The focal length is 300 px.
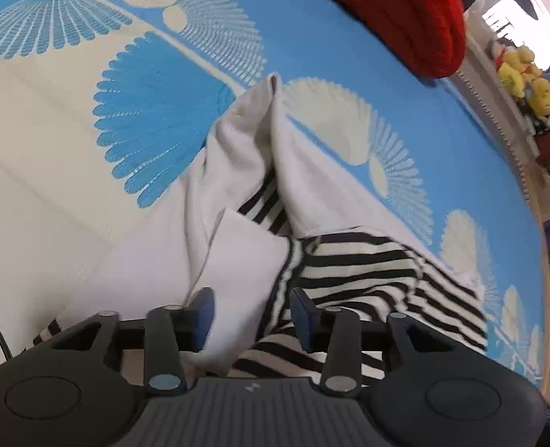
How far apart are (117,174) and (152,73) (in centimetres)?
10.0

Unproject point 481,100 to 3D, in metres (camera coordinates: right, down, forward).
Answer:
(0.831, -0.486, 0.911)

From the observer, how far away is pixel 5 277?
0.385ft

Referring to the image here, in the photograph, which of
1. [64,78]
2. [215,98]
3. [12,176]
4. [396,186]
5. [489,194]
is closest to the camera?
[12,176]

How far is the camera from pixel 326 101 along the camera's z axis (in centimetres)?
32.0

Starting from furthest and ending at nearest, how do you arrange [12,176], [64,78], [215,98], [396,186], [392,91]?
[392,91] → [396,186] → [215,98] → [64,78] → [12,176]

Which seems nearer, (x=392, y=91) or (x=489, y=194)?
(x=392, y=91)

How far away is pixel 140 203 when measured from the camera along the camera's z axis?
0.178 m

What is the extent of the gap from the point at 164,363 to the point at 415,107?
0.549 metres

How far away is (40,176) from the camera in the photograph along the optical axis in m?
0.145

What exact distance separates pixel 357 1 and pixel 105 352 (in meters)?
0.656

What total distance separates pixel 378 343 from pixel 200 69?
0.254 meters

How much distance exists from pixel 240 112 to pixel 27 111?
0.164 metres

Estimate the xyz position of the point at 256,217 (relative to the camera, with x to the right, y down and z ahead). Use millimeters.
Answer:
(-13, -4, 212)

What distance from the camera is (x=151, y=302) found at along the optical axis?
6.35 inches

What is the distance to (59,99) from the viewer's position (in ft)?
0.533

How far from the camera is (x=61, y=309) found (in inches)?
5.22

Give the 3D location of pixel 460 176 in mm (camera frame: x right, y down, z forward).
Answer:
(348, -87, 479)

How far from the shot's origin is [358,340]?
3.24 inches

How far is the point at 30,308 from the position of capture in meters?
0.122

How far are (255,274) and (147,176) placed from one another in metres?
0.097

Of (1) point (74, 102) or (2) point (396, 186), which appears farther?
(2) point (396, 186)

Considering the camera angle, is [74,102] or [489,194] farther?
[489,194]
